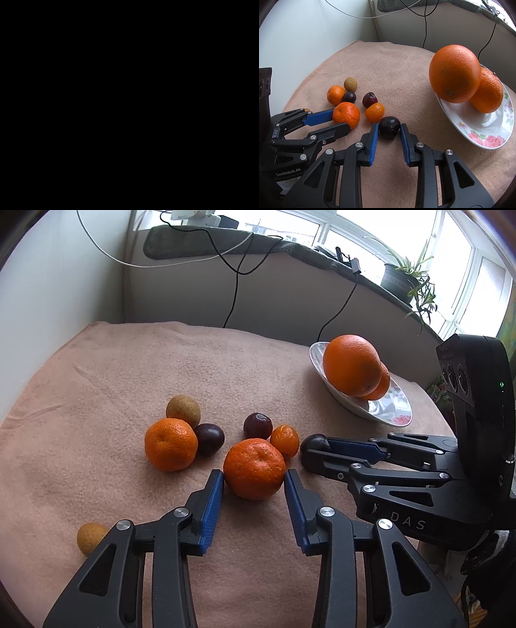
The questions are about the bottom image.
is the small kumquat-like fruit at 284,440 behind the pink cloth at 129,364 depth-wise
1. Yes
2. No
2. No
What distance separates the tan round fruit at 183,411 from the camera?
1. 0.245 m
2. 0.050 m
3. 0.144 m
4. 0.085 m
3. 0.144 m
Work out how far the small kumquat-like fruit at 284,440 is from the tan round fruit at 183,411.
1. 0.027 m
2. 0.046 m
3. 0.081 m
3. 0.081 m
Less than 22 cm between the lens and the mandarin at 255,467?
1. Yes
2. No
1. Yes
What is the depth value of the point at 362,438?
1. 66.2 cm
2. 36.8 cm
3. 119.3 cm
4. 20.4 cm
4. 20.4 cm
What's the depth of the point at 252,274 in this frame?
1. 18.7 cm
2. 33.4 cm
2. 33.4 cm
